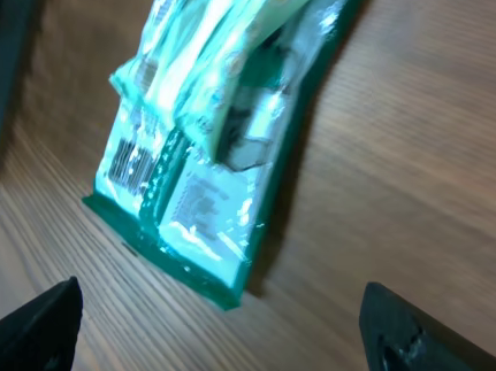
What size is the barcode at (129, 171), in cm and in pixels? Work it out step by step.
True span: about 2.9 cm
Edge pixels: (124, 187), (139, 147)
Apparent span = sqrt((139 - 124)^2 + (187 - 147)^2) = 43 px
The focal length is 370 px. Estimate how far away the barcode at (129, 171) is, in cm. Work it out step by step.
Distance = focal length * true span / apparent span = 370 * 2.9 / 43 = 25.0 cm
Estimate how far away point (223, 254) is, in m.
0.207
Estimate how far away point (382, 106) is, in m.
0.174
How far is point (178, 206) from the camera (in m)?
0.225
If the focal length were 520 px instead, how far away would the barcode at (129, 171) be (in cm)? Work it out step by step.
Distance = focal length * true span / apparent span = 520 * 2.9 / 43 = 35.1 cm
